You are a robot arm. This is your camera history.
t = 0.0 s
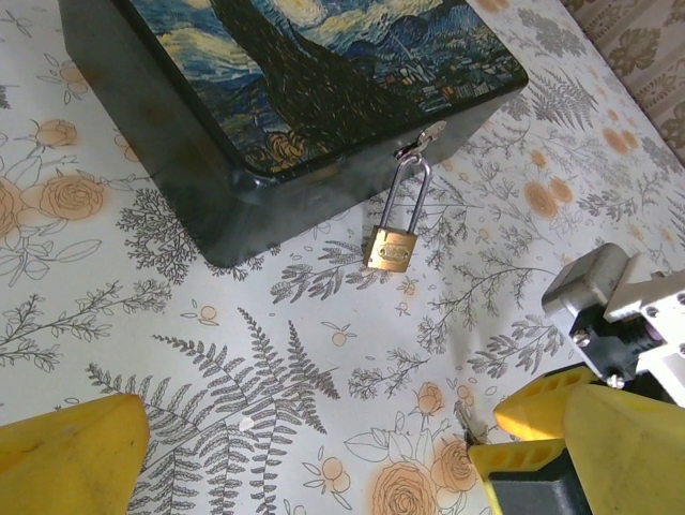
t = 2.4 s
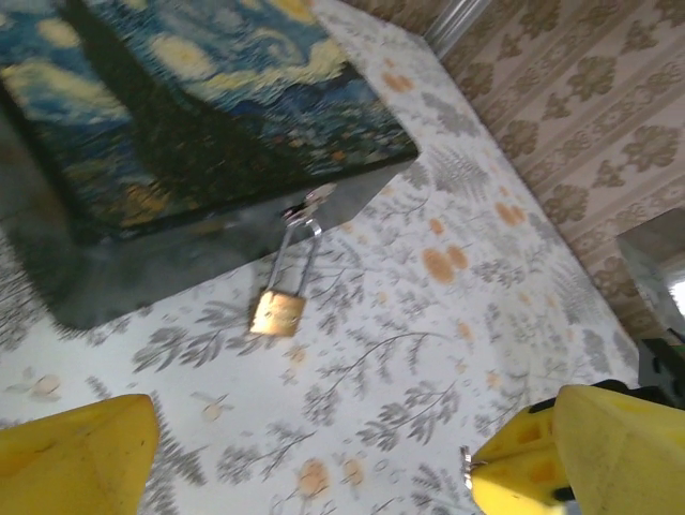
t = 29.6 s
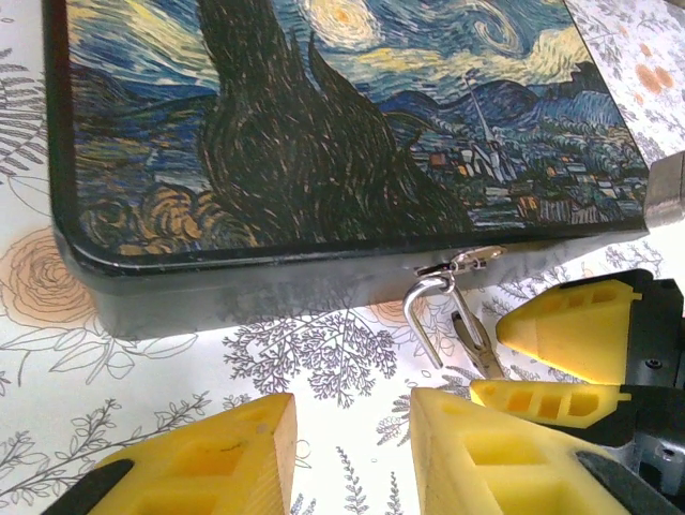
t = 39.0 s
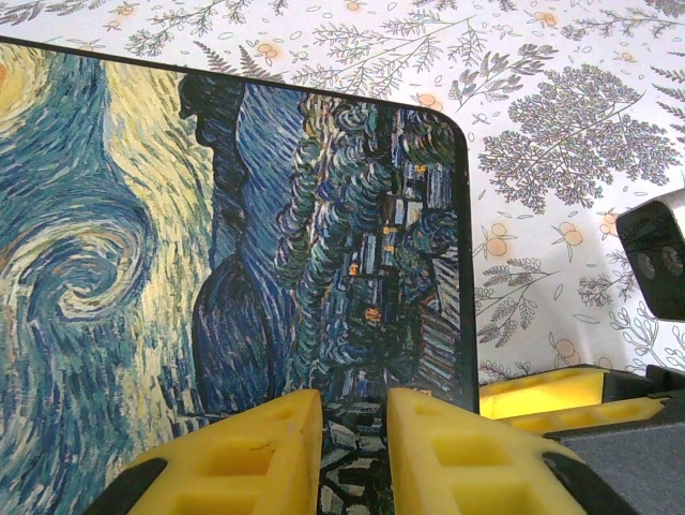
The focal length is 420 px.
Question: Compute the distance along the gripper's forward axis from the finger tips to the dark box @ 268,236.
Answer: Still 0.034 meters.

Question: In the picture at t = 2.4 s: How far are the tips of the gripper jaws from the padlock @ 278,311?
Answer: Distance is 0.157 meters.

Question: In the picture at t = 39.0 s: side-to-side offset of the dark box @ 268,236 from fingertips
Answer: Roughly 0.023 meters to the left.

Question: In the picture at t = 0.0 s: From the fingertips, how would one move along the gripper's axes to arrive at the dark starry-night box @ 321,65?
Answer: Estimate: 0.014 meters to the left, 0.068 meters up and 0.155 meters forward.

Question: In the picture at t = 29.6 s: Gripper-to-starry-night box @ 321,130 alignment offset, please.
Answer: Move 0.010 meters to the left and 0.051 meters up.

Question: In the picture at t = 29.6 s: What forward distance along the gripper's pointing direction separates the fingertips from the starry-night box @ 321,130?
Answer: 0.063 meters ahead.

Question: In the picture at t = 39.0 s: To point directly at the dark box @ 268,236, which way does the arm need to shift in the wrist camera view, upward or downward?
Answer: Direction: up.

